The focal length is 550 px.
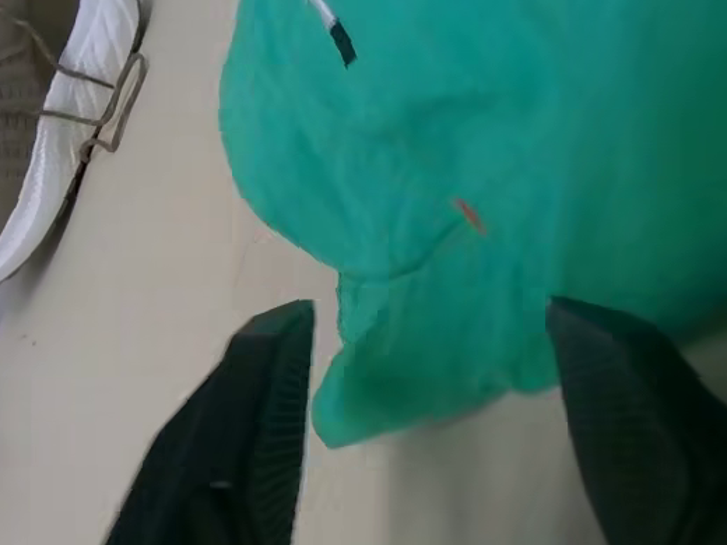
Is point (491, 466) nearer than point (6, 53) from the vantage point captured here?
Yes

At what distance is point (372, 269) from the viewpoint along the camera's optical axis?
0.436ft

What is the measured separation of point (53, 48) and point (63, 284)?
16.2 cm

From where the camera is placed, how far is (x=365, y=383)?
12.2 centimetres

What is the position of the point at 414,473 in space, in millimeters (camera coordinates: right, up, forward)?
(11, -42, 116)

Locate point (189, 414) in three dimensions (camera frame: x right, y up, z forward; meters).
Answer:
(-0.022, -0.018, 0.071)

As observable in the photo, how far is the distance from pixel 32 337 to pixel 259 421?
374 millimetres

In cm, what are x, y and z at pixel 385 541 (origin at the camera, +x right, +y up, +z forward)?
(0.5, -5.7, 11.5)

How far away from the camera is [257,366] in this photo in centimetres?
7.7

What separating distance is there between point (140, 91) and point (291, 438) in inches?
13.78

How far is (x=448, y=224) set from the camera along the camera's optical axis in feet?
0.401

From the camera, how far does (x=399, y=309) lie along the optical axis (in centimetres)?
12.4

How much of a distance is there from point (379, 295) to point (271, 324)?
45mm

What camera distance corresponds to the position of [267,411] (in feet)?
0.233

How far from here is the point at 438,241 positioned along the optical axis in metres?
0.123

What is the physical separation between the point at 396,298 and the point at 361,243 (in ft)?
0.057

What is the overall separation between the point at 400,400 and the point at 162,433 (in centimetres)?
6.0

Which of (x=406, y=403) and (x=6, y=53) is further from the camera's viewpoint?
(x=6, y=53)

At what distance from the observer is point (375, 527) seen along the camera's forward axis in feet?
0.387

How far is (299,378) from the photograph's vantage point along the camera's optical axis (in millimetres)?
89

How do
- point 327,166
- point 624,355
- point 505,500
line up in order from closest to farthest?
point 624,355
point 505,500
point 327,166

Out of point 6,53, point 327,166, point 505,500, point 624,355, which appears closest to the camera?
point 624,355

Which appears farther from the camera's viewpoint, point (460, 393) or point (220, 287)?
point (220, 287)
